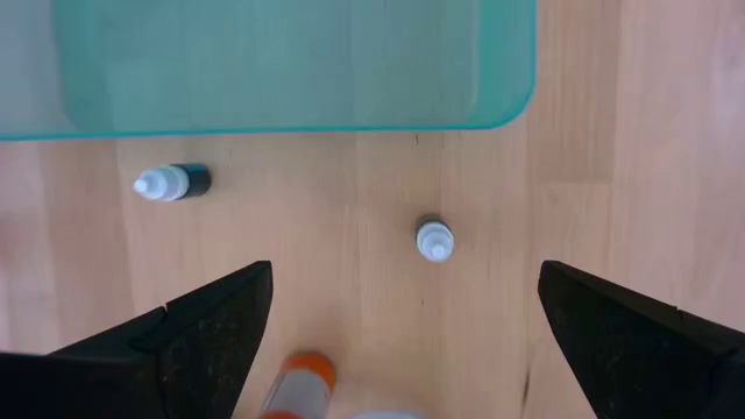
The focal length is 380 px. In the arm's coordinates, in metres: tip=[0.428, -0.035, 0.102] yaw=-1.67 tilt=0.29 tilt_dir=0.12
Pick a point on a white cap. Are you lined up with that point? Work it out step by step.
White cap: pixel (435, 240)
Going straight down, the gripper lands at: (407, 235)
Gap right in the image ≈ 0.013 m
Gap up in the image ≈ 0.002 m
Image right, in the arm's axes = (cos(yaw), sin(yaw)) = (cos(-1.67), sin(-1.67)) = (-0.099, -0.995)
Image up, in the arm's axes = (-sin(yaw), cos(yaw)) = (0.995, -0.099)
Move = gap right * image right + gap up * image up = 0.013 * (-0.099, -0.995) + 0.002 * (0.995, -0.099) = (0.001, -0.013) m
Target = tip + move = (0.428, -0.035) + (0.001, -0.013) = (0.429, -0.048) m
Distance to move = sqrt(0.001^2 + (-0.013)^2) = 0.013 m
Lined up (within 0.02 m)? 0.013 < 0.02, so yes
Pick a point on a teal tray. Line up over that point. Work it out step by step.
Teal tray: pixel (122, 68)
Going straight down, the gripper lands at: (407, 235)
Gap right in the image ≈ -0.160 m
Gap up in the image ≈ 0.097 m
Image right, in the arm's axes = (cos(yaw), sin(yaw)) = (cos(-1.67), sin(-1.67)) = (-0.099, -0.995)
Image up, in the arm's axes = (-sin(yaw), cos(yaw)) = (0.995, -0.099)
Move = gap right * image right + gap up * image up = -0.160 * (-0.099, -0.995) + 0.097 * (0.995, -0.099) = (0.112, 0.150) m
Target = tip + move = (0.428, -0.035) + (0.112, 0.150) = (0.540, 0.115) m
Distance to move = sqrt(0.112^2 + 0.150^2) = 0.187 m
Already lined up (within 0.02 m)? 0.187 >= 0.02, so no
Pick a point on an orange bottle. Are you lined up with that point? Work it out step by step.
Orange bottle: pixel (298, 397)
Going straight down, the gripper lands at: (407, 235)
Gap right in the image ≈ -0.055 m
Gap up in the image ≈ -0.078 m
Image right, in the arm's axes = (cos(yaw), sin(yaw)) = (cos(-1.67), sin(-1.67)) = (-0.099, -0.995)
Image up, in the arm's axes = (-sin(yaw), cos(yaw)) = (0.995, -0.099)
Move = gap right * image right + gap up * image up = -0.055 * (-0.099, -0.995) + (-0.078) * (0.995, -0.099) = (-0.072, 0.062) m
Target = tip + move = (0.428, -0.035) + (-0.072, 0.062) = (0.356, 0.027) m
Distance to move = sqrt((-0.072)^2 + 0.062^2) = 0.095 m
Lined up (within 0.02 m)? 0.095 >= 0.02, so no
